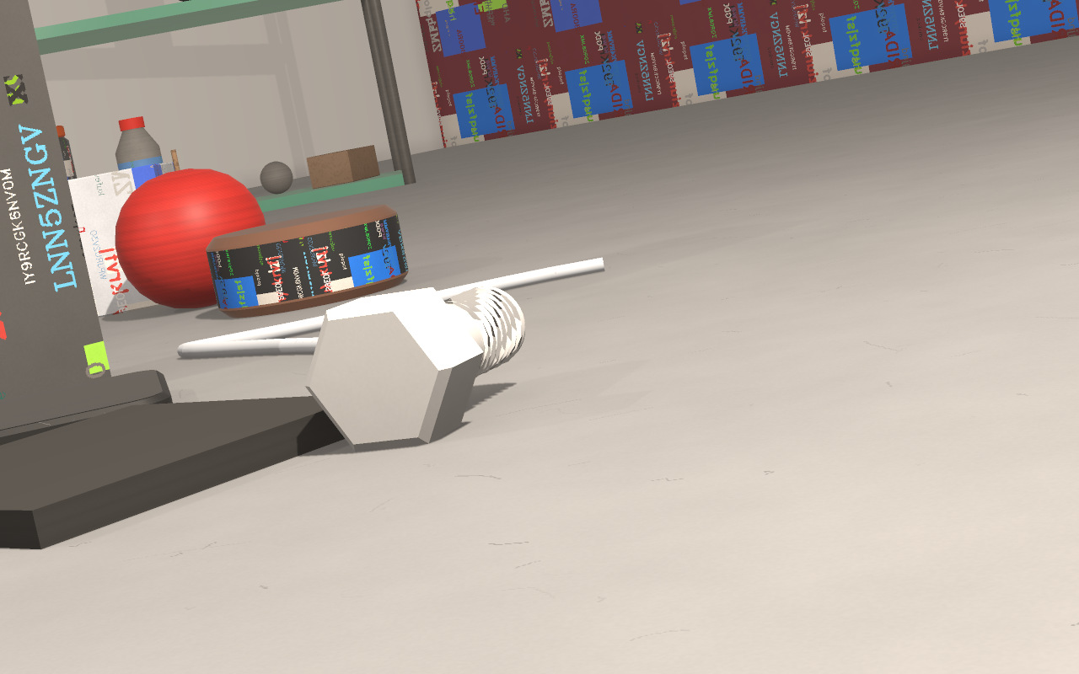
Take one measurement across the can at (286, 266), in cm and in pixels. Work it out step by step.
Actual span ~ 8.3 cm
Edges: (213, 281), (402, 243)
Apparent span = sqrt((402 - 213)**2 + (281 - 243)**2) = 193 px
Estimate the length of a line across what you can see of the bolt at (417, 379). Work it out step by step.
Actual span ~ 3.2 cm
Edges: (408, 290), (425, 443)
Apparent span = sqrt((425 - 408)**2 + (443 - 290)**2) = 154 px
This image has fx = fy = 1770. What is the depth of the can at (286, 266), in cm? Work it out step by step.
Depth = focal length * actual span / apparent span = 1770 * 8.3 / 193 = 76.1 cm
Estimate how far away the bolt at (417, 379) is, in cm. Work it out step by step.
Depth = focal length * actual span / apparent span = 1770 * 3.2 / 154 = 36.8 cm
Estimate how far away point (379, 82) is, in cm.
237.9
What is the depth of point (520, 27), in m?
4.452
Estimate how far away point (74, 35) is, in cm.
213.6
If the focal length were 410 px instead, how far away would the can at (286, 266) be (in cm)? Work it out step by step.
Depth = focal length * actual span / apparent span = 410 * 8.3 / 193 = 17.6 cm
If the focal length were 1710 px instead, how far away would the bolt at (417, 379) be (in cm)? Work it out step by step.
Depth = focal length * actual span / apparent span = 1710 * 3.2 / 154 = 35.5 cm
